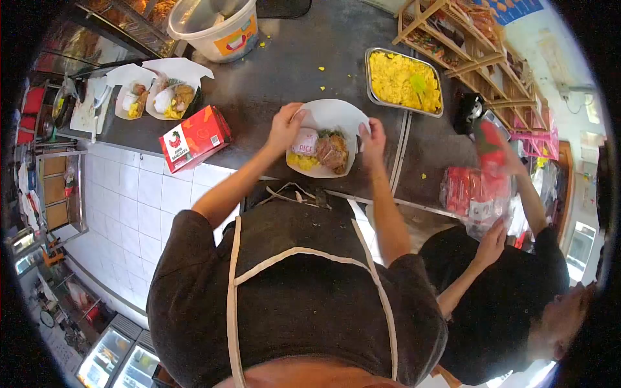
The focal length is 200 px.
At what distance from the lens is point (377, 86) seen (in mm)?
524

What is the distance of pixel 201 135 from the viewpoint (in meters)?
0.42

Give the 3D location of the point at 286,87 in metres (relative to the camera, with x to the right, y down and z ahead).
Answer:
(-0.072, -0.314, 0.542)

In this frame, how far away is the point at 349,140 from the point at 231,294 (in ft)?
1.59

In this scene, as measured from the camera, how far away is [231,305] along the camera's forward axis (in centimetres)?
15.2

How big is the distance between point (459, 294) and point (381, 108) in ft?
2.06

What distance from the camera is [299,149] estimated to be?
0.53 metres

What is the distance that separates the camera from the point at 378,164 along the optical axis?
1.486 ft

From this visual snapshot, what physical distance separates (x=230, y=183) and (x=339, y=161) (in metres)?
0.31

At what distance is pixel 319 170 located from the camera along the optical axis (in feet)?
1.79

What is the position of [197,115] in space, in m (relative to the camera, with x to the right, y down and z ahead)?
(-0.279, -0.187, 0.408)

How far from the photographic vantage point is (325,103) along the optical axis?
1.618 feet

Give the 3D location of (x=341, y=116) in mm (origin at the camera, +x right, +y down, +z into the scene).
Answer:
(87, -208, 516)

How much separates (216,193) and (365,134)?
36.0 cm

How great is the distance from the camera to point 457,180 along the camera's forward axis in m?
0.59

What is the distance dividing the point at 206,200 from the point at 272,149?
0.17m

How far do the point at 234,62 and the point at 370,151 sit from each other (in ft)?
1.66

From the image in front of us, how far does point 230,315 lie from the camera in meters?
0.14
